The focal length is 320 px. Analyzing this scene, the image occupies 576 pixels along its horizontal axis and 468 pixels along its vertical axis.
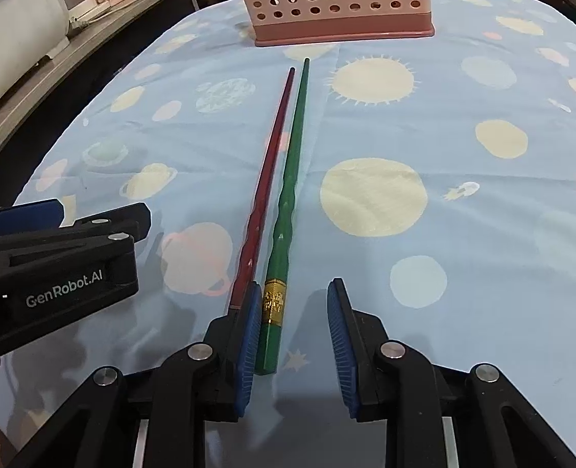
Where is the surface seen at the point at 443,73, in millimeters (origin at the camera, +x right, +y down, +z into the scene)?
(117, -120, 195)

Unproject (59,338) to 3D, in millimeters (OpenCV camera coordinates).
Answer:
(-138, 66, 148)

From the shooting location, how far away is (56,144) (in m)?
0.293

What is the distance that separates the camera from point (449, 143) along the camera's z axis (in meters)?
0.159

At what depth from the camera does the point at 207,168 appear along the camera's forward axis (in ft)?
0.633

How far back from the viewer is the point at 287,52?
26.0 centimetres

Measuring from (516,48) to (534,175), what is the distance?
0.175 meters

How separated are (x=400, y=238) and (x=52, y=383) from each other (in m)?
0.207

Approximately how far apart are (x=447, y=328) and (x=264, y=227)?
97mm

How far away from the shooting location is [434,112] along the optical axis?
0.576 ft

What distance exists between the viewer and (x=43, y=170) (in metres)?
0.267

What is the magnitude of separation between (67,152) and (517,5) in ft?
2.014

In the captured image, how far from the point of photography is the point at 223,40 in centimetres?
32.3

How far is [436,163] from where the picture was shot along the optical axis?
0.506 ft

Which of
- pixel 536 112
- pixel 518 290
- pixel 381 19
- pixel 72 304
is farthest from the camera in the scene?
pixel 381 19

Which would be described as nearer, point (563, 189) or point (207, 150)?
point (563, 189)

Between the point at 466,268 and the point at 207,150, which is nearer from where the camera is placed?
the point at 466,268

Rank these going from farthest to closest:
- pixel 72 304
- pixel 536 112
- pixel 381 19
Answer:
1. pixel 381 19
2. pixel 536 112
3. pixel 72 304

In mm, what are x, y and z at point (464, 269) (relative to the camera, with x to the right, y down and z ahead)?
(76, 16, 121)

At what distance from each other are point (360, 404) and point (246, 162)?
0.153 meters

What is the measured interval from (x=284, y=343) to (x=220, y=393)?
56mm

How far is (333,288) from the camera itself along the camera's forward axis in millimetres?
114

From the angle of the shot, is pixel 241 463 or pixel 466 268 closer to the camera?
pixel 241 463
